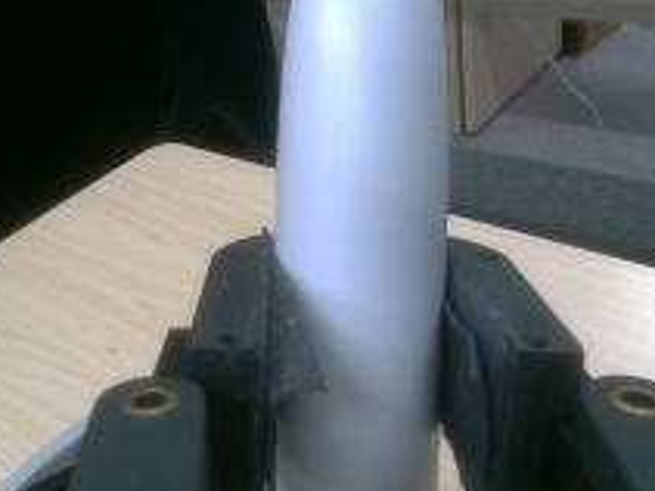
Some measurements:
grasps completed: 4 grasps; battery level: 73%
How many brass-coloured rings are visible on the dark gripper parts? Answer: There are two brass-coloured rings visible.
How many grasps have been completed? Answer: 4 grasps have been completed.
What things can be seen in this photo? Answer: There is a smooth silvery-white object, a dark two-jawed gripper, a light wood-grain tabletop, a grey floor, a thin pale cord and some wooden furniture in the background.
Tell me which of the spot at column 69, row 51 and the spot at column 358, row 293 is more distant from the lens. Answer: spot at column 69, row 51
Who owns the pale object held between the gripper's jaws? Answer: The photo can't show who owns it, so I can't tell.
